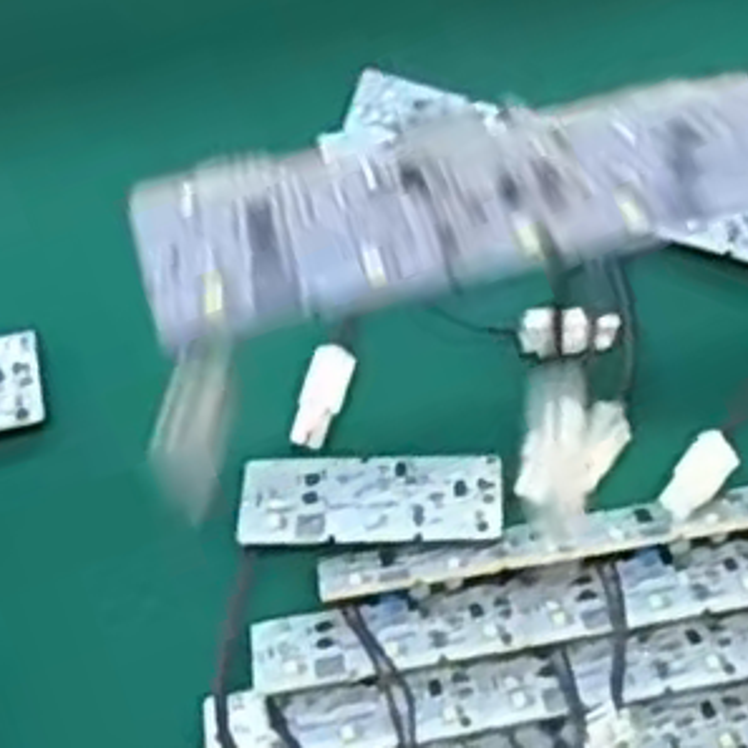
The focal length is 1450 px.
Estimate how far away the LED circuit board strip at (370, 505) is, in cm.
36.3
